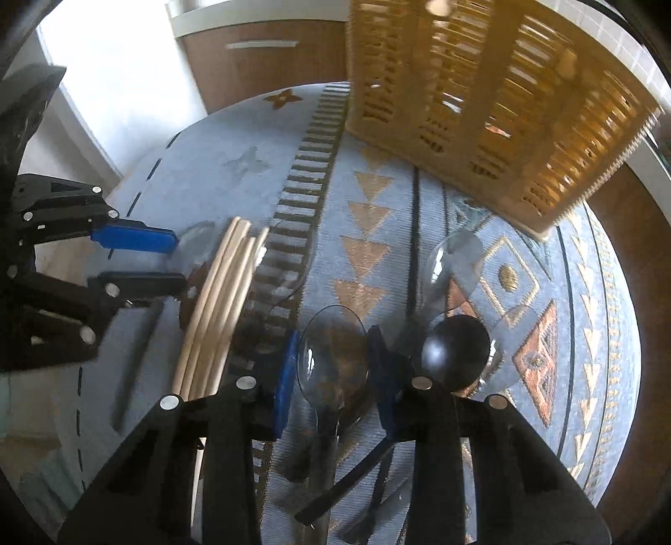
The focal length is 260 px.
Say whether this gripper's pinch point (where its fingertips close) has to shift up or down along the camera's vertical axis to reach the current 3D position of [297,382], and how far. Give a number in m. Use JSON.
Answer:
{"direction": "down", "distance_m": 0.019}

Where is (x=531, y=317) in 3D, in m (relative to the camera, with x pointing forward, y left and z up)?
(0.129, -0.128, -0.028)

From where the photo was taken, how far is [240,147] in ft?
0.61

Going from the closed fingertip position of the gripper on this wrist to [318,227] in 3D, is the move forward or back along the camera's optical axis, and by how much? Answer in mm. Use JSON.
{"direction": "forward", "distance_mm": 26}

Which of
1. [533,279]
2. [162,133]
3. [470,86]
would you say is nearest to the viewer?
[470,86]

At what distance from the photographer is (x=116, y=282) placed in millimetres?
95

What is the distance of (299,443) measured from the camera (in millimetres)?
111

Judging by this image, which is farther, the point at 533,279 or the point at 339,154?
the point at 339,154

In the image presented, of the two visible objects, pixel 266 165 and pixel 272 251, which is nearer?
pixel 272 251

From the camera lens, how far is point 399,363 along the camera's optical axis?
0.09m

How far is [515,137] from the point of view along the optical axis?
0.339 ft

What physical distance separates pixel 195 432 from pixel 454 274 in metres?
0.15

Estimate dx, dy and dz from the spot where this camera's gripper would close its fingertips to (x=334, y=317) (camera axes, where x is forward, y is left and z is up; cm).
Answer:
(0.5, 0.1, 1.3)

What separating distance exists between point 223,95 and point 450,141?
502 millimetres

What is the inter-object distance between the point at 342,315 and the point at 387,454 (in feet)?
0.26

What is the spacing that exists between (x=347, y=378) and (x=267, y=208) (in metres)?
0.12

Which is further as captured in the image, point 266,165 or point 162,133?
point 162,133

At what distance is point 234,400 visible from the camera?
0.07 meters

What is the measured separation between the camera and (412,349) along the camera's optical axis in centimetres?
12.7

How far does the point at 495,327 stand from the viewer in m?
0.13

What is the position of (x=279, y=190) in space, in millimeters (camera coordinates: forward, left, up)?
(167, 37, 56)

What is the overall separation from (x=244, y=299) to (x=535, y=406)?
0.628 feet

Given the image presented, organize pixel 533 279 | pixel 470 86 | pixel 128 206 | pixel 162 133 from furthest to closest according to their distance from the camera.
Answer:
pixel 162 133 > pixel 128 206 > pixel 533 279 > pixel 470 86

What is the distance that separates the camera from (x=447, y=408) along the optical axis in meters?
0.07

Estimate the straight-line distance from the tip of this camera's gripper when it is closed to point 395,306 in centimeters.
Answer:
3.8

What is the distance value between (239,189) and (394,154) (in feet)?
0.39

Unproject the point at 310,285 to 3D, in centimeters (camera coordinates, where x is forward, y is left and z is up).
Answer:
(14.2, 1.3, -0.6)
